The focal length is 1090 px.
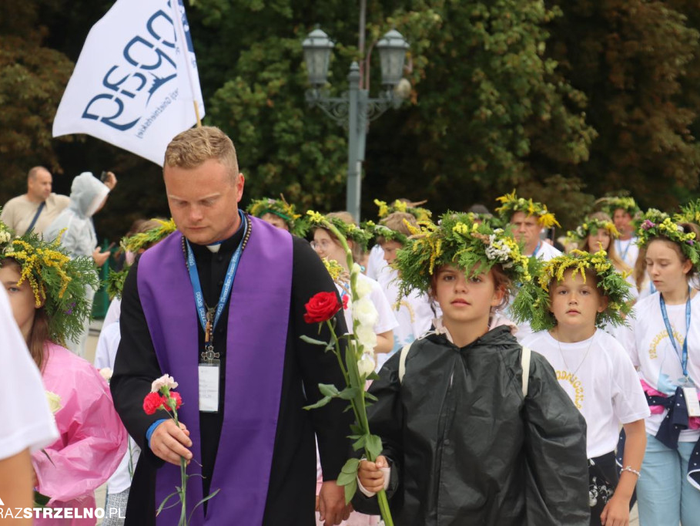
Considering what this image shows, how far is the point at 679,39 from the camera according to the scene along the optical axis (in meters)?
26.0

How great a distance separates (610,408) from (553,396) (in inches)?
58.2

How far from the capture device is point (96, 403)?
4602 mm

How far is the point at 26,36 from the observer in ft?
81.8

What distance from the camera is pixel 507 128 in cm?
2468

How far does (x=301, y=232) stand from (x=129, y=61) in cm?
186

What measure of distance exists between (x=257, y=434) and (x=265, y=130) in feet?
65.7

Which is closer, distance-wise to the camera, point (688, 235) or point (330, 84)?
point (688, 235)

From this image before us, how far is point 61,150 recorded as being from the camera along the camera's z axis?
26.6 meters

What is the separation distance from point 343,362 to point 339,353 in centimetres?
9

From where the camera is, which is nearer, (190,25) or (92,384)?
(92,384)

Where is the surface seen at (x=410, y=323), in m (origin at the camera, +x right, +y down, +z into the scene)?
(0.49, 0.49, 8.82)

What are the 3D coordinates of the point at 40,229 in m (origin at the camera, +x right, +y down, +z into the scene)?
(-3.72, -0.40, 13.18)

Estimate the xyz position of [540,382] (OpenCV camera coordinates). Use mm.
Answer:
(703, 443, 4038)

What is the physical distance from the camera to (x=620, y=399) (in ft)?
17.6

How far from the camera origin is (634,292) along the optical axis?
31.0 ft

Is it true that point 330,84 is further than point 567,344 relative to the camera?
Yes

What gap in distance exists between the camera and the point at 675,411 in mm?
6088

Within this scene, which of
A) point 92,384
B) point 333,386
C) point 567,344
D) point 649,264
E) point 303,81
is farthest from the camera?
point 303,81

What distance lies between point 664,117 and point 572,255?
21668 mm

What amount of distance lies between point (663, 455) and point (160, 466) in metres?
3.43

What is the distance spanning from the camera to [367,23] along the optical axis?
23.7 m

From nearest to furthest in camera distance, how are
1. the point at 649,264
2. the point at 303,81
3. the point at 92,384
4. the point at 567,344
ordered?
the point at 92,384, the point at 567,344, the point at 649,264, the point at 303,81
